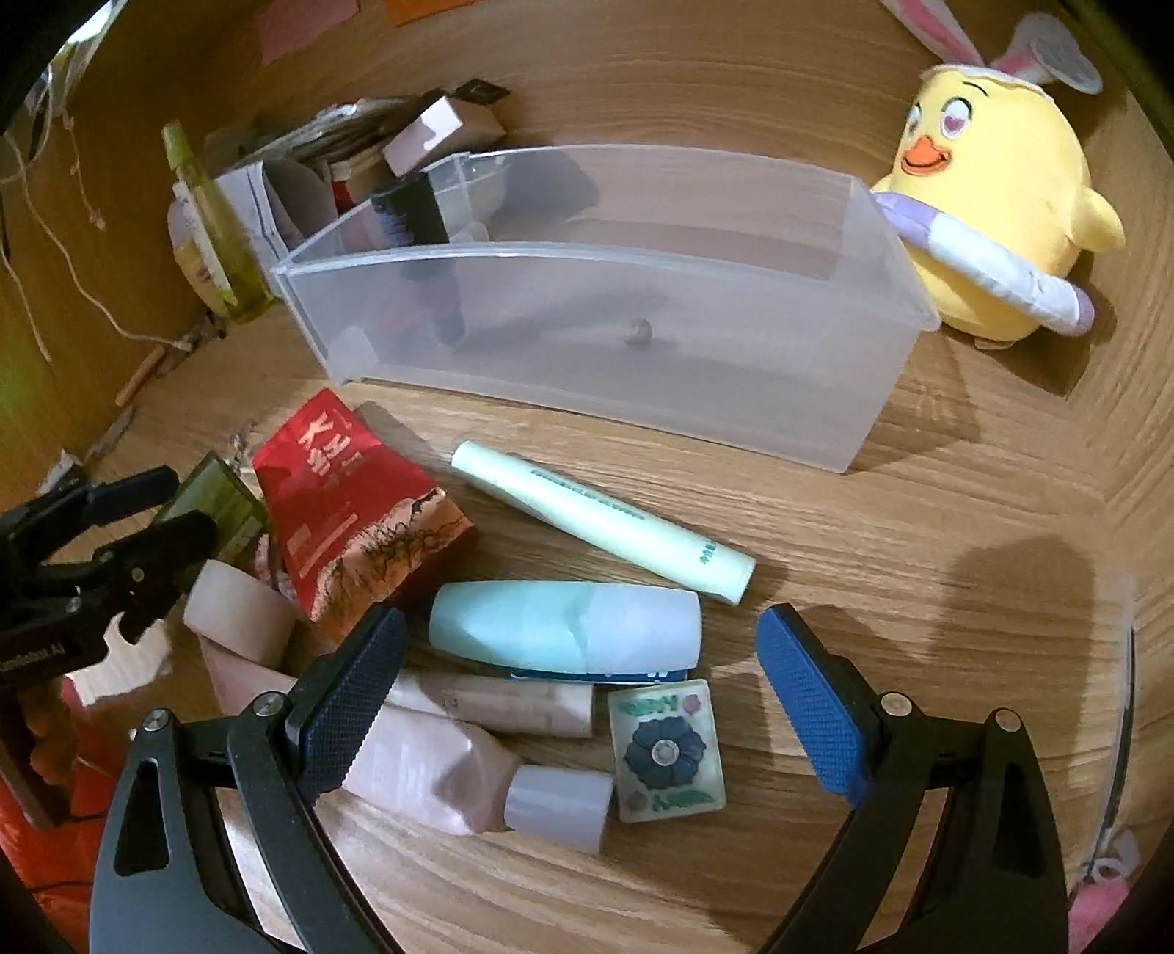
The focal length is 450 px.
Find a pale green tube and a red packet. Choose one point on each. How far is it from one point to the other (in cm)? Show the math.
Pale green tube: pixel (679, 555), depth ≈ 12.4 cm
Red packet: pixel (365, 528), depth ≈ 12.0 cm
Gap in the image plane ≈ 9.0 cm
Depth gap = 12.4 - 12.0 = 0.4 cm
Straight-line distance = √(gap in the image plane² + depth gap²) = √(9.0² + 0.4²) = 9.0 cm
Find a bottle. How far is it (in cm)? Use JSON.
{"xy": [221, 256], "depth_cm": 26.1}
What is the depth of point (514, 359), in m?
0.167
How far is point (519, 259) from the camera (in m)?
0.124
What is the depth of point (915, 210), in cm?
14.0
